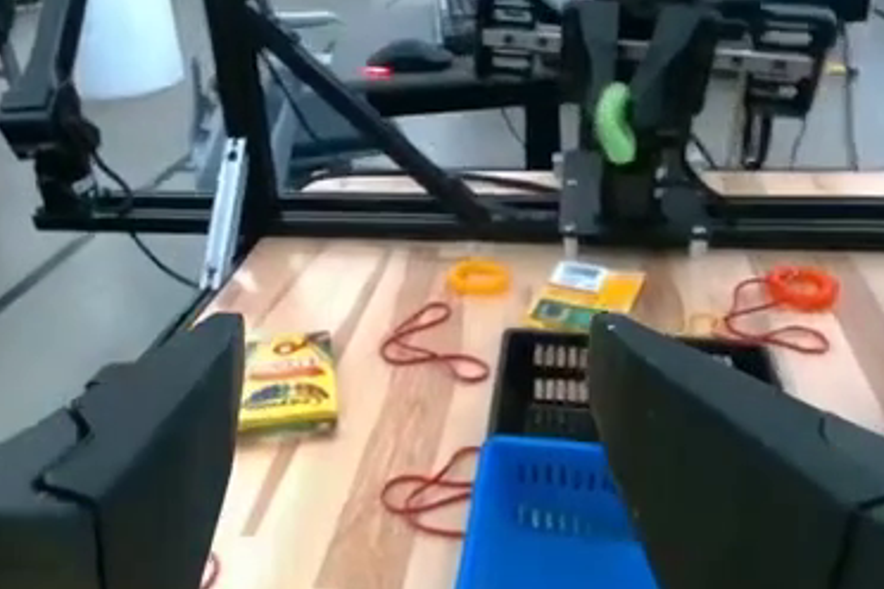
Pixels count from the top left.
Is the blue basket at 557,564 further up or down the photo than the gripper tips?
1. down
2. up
1
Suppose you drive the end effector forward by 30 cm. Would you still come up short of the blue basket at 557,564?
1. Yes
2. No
2
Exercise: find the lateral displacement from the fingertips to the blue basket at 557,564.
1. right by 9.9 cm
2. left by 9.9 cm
1
